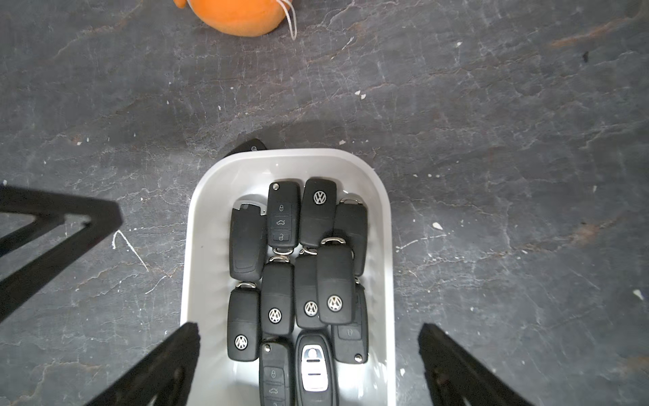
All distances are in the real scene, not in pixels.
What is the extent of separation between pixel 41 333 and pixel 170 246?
202 mm

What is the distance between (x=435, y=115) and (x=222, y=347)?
0.998 ft

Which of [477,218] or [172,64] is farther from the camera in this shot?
[172,64]

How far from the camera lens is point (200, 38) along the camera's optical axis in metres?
0.289

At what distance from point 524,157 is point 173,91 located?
39.2cm

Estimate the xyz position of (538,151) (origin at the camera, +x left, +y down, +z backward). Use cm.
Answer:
(-21.2, -4.5, -21.3)

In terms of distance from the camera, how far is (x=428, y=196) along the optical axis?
225 mm

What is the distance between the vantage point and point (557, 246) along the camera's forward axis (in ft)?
0.665

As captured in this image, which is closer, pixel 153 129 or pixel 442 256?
pixel 442 256

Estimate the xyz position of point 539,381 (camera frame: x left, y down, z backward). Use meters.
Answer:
(-0.195, 0.142, -0.195)

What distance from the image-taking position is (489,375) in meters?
0.065

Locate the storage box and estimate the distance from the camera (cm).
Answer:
(207, 282), 21.1 cm

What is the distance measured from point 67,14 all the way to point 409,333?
23.74 inches

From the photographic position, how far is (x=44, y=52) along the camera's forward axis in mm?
336

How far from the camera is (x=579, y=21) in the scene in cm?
21.9

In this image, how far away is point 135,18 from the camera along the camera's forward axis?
31.2 centimetres

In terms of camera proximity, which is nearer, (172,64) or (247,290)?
(247,290)

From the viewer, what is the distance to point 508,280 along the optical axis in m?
0.206
